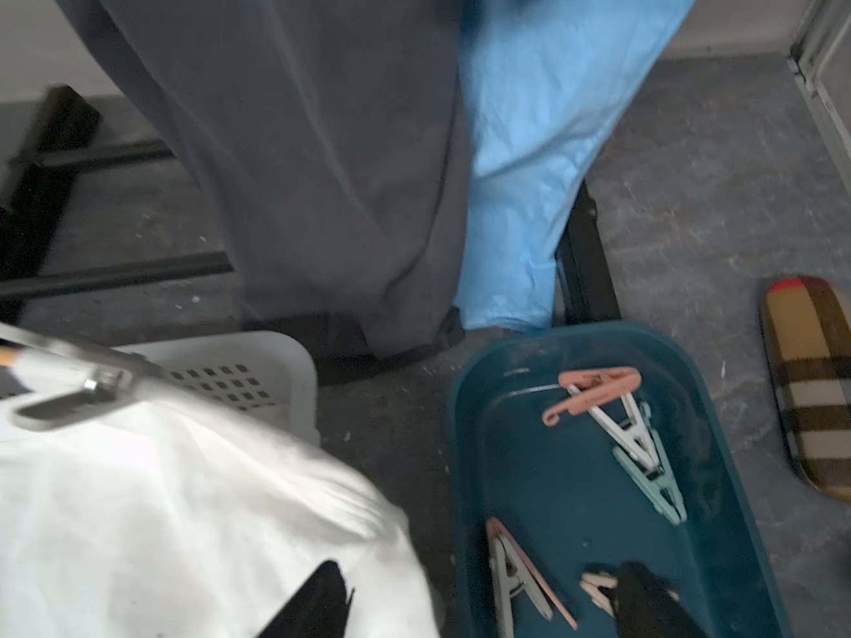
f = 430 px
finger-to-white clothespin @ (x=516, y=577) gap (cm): 20.0
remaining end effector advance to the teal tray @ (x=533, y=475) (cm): 17.6
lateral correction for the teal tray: right
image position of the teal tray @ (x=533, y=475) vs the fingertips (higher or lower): higher
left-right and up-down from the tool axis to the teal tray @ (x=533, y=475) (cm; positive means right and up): 3.1, -13.9
